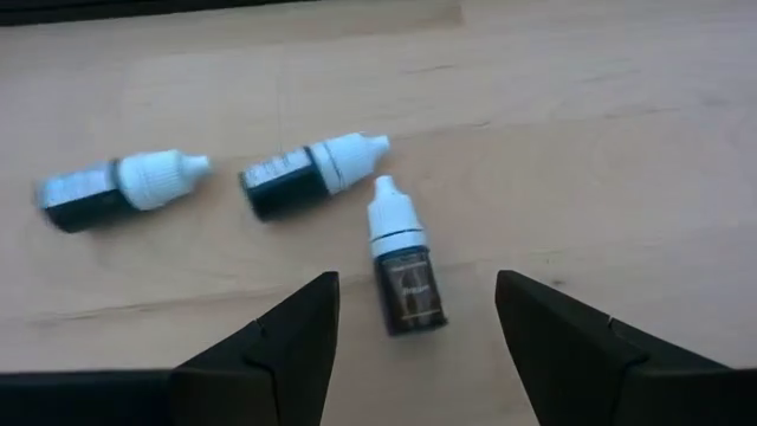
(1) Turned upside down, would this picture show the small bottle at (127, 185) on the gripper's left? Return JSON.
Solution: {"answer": "no"}
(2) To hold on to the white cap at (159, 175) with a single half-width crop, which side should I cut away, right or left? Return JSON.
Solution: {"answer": "right"}
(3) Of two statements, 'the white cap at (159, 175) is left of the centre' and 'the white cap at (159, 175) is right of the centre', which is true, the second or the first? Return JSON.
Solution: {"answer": "the first"}
